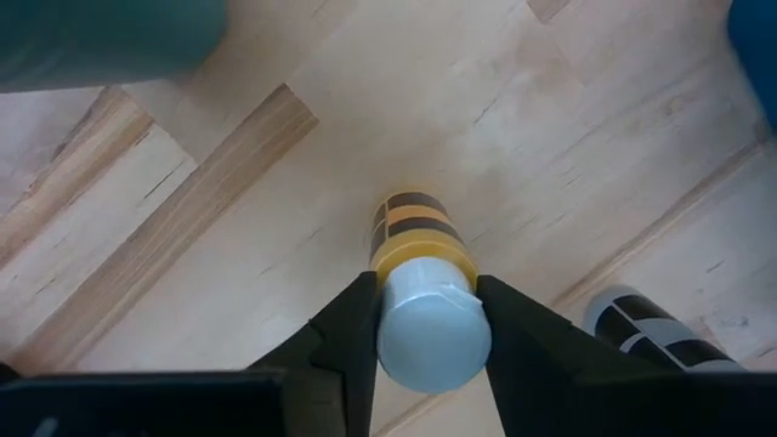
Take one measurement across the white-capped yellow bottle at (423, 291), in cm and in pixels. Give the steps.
Actual size: about 2.2 cm
Edges: (384, 295), (473, 287)
Size in the image = sqrt((473 - 384)^2 + (295 - 287)^2) = 89 px
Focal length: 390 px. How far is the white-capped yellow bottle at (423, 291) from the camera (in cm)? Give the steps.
Depth = focal length * actual size / size in the image = 390 * 2.2 / 89 = 9.6 cm
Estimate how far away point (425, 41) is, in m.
0.166
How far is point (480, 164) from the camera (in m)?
0.180
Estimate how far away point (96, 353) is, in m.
0.202
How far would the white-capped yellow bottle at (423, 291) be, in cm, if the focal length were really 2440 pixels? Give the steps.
Depth = focal length * actual size / size in the image = 2440 * 2.2 / 89 = 60.3 cm
